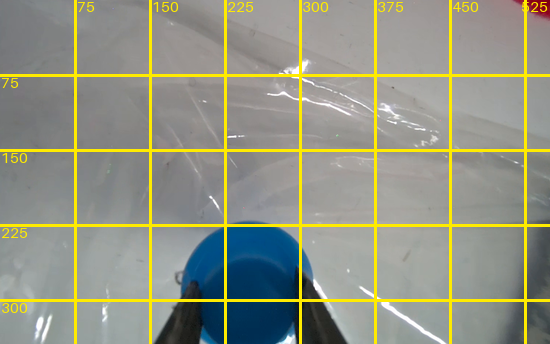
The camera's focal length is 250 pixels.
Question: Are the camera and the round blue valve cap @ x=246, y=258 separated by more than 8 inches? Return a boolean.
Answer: False

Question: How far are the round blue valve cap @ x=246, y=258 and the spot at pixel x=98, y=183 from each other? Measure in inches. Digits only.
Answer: 4

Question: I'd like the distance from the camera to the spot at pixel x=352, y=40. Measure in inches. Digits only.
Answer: 6

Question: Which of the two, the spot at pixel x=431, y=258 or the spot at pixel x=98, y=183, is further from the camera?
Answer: spot at pixel x=431, y=258

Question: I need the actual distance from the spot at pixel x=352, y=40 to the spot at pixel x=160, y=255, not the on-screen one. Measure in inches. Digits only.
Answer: 7

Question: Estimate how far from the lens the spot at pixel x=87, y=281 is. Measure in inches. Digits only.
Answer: 5

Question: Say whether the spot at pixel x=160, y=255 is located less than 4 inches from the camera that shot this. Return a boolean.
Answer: False

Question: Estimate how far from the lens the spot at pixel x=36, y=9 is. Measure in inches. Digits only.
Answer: 4

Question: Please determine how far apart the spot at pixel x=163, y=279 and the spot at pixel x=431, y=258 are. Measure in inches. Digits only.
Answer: 7

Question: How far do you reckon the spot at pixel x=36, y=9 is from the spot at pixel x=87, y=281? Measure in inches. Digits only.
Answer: 6

